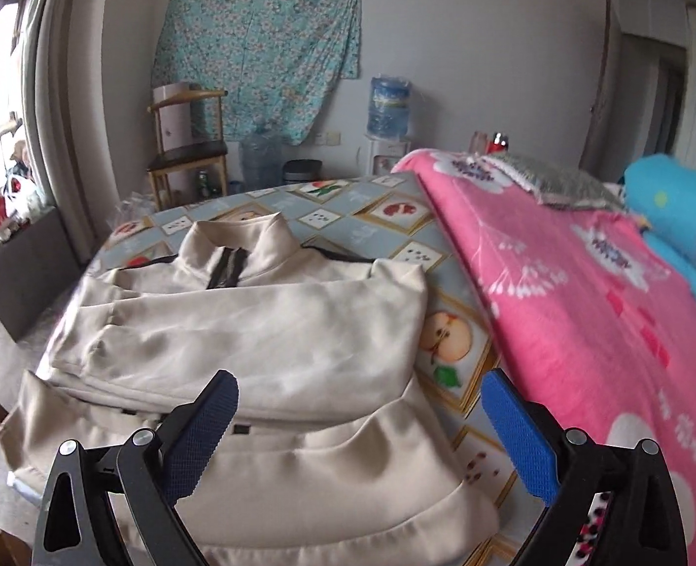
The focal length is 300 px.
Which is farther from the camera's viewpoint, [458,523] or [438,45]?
[438,45]

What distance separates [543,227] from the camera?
1.631 feet

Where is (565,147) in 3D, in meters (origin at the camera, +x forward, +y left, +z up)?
(1.877, -1.815, 1.162)

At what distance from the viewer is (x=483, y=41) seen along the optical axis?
1.40 meters

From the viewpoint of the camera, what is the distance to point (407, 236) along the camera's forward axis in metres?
0.45

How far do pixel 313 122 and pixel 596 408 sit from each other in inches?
76.35

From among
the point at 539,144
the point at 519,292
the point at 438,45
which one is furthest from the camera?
the point at 539,144

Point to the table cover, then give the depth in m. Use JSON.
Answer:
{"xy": [401, 212], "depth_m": 0.511}

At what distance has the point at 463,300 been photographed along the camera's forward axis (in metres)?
0.34

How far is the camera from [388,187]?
0.60 m

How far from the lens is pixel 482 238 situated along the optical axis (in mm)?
453

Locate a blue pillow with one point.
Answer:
(682, 203)

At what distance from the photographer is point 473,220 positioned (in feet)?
1.61

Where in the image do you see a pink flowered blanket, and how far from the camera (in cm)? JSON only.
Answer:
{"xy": [598, 311], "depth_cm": 30.4}

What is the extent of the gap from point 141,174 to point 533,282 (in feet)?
6.49

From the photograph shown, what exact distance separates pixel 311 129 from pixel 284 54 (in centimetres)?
54.5

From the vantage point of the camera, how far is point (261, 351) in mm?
277

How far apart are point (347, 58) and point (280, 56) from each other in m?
0.41

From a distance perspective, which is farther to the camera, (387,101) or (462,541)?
(387,101)

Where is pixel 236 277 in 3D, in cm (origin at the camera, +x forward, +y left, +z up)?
(36.8, 14.2, 0.8)
